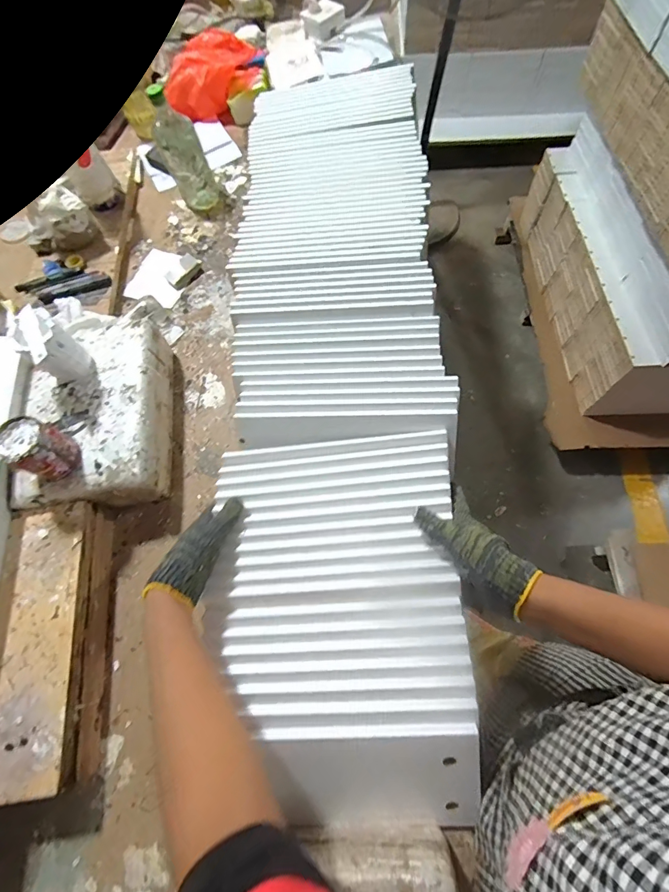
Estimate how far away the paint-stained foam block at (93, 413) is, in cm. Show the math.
Opposite edges: (119, 319), (118, 505)
True span ≈ 29.5 cm
Apparent span = sqrt((119 - 118)^2 + (505 - 319)^2) = 186 px
Focal length ≈ 400 px
Depth = focal length * true span / apparent span = 400 * 29.5 / 186 = 63.4 cm
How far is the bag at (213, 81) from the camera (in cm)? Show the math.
Opposite edges: (234, 34), (183, 114)
True span ≈ 23.3 cm
Apparent span = sqrt((234 - 183)^2 + (114 - 34)^2) = 95 px
Depth = focal length * true span / apparent span = 400 * 23.3 / 95 = 98.1 cm
